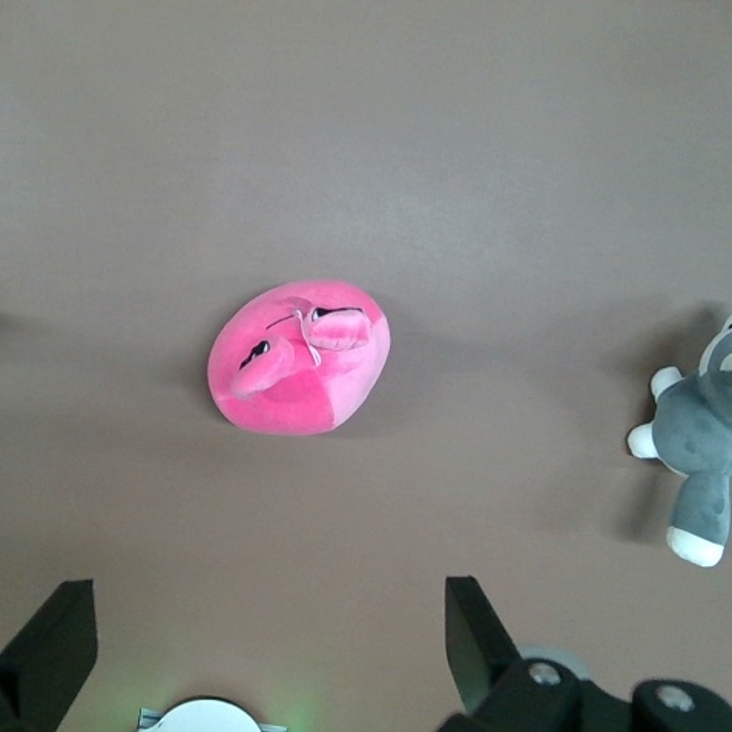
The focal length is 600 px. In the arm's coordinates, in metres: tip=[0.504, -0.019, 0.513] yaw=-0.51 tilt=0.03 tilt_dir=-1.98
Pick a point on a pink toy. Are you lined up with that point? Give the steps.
Pink toy: pixel (298, 359)
Going straight down, the gripper lands at: (293, 378)
Error right in the picture: about 0.005 m
Error up in the picture: about 0.018 m
Picture right, in the arm's axes = (cos(yaw), sin(yaw)) = (cos(-0.51), sin(-0.51)) = (0.873, -0.488)
Picture up, in the arm's axes = (-sin(yaw), cos(yaw)) = (0.488, 0.873)
Move = error right * picture right + error up * picture up = 0.005 * (0.873, -0.488) + 0.018 * (0.488, 0.873) = (0.013, 0.013) m
Goal = tip + move = (0.504, -0.019) + (0.013, 0.013) = (0.517, -0.006) m
Distance to move = sqrt(0.013^2 + 0.013^2) = 0.018 m
Lined up (within 0.02 m)? 0.018 < 0.02, so yes
